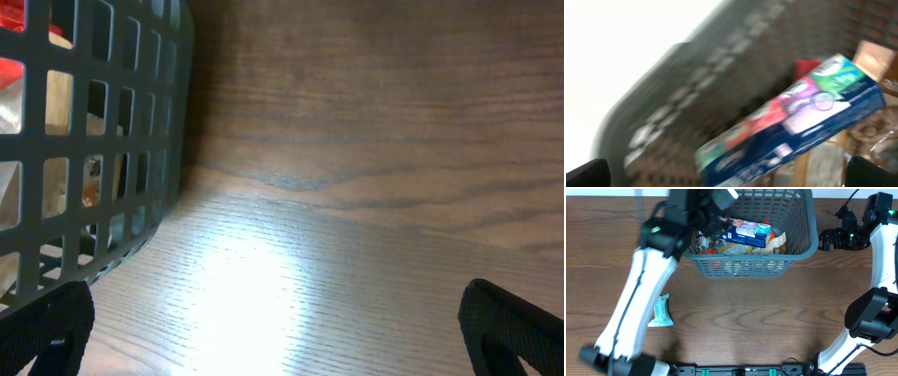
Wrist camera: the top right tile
Prompt: Does the blue box at (791,124) surpass 20 centimetres in width? Answer in JSON.
Response: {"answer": false}

Prompt: What's the end-to-end length of the blue box at (791,124), in centimeters? Roughly is fine. Answer in JSON.
Response: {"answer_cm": 28}

Prompt: Give the depth of the blue box at (791,124) relative to the camera. Measure in centimeters. Roughly is fine. Answer in JSON.
Response: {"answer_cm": 30}

